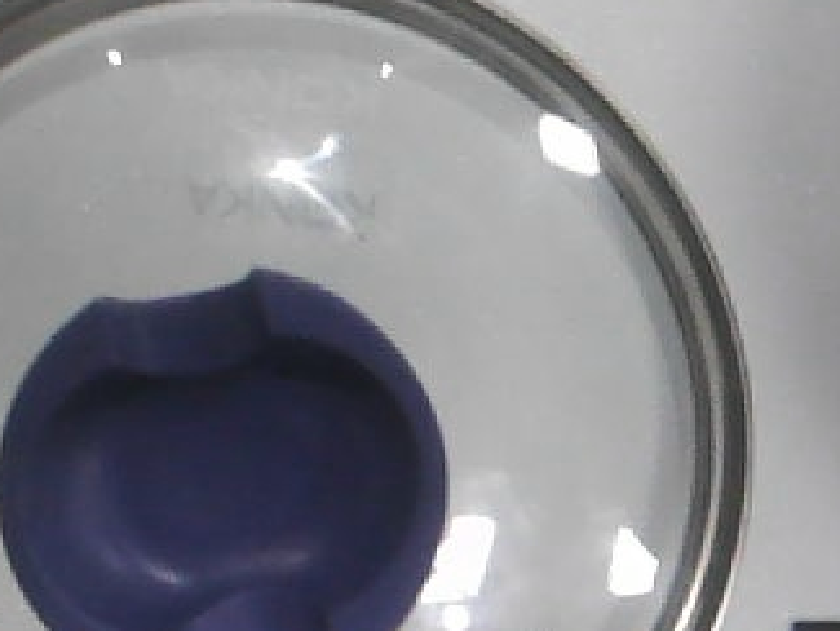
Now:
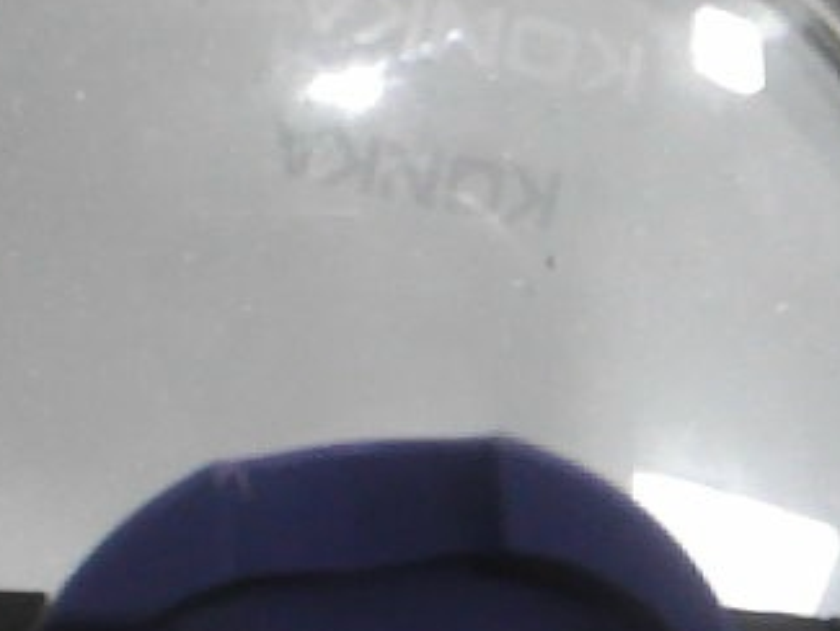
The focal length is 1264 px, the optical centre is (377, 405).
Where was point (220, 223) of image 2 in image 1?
[158, 245]
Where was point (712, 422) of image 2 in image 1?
[496, 358]
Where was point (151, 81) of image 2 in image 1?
[110, 159]
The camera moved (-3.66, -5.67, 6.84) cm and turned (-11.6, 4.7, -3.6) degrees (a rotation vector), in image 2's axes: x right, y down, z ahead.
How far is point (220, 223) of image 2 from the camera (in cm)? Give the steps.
Same point in image 1: (158, 245)
Lens distortion: small
With the camera's turn undone = (158, 245) rotated by (11.6, -4.7, 3.6) degrees = (55, -49)
Parallax in y = -49 - 223 = -272 px
Pixels from centre = -49 - 405 = -454 px
Depth = (focal length * move down - pixels from centre * move ahead) / parallax = (1264 * (-5.67) - (-454) * 6.84) / (-272) = (-7166.88 - (-3105.36)) / (-272) = -4061.52 / (-272) = 14.9 cm
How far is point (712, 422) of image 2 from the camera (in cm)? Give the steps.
Same point in image 1: (496, 358)
Lens distortion: small
With the camera's turn undone = (496, 358) rotated by (11.6, -4.7, 3.6) degrees = (405, 102)
Parallax in y = 102 - 422 = -320 px
Pixels from centre = 102 - 405 = -303 px
Depth = (focal length * move down - pixels from centre * move ahead) / parallax = (1264 * (-5.67) - (-303) * 6.84) / (-320) = (-7166.88 - (-2072.52)) / (-320) = -5094.36 / (-320) = 15.9 cm
